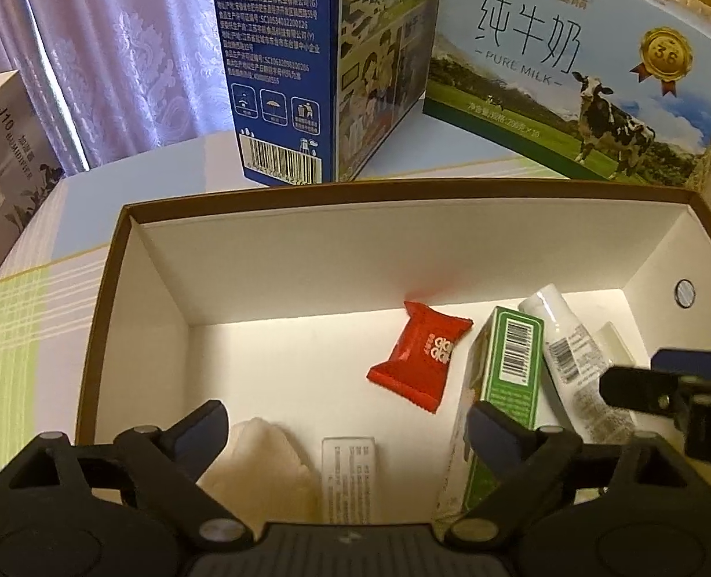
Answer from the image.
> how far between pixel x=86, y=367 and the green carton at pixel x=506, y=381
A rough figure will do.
0.19 meters
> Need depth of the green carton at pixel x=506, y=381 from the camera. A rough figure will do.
0.21 meters
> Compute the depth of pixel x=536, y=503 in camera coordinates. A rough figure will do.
0.07 meters
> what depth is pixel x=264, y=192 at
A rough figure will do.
0.19 meters
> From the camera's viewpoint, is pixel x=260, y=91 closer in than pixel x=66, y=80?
yes
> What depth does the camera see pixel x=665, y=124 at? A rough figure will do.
0.28 meters
